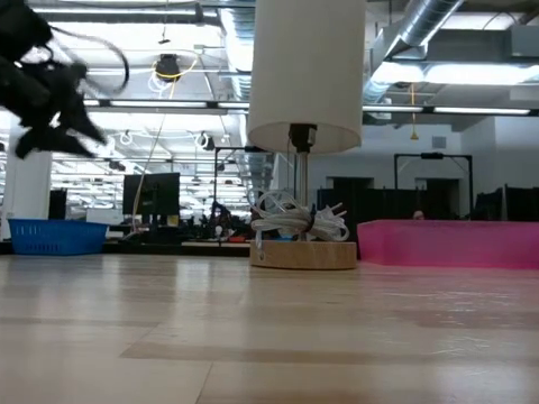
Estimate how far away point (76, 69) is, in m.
0.475
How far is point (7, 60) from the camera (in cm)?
48.1
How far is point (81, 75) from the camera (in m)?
0.475
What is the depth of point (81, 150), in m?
0.558
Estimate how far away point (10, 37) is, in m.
0.486
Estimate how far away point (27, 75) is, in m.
0.493
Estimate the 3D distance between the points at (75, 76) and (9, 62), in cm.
9.9
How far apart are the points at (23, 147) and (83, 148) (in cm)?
8.0
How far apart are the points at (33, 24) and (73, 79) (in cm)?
13.0
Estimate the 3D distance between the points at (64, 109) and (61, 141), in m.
0.067
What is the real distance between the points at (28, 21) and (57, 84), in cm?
13.3
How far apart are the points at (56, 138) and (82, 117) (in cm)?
5.6
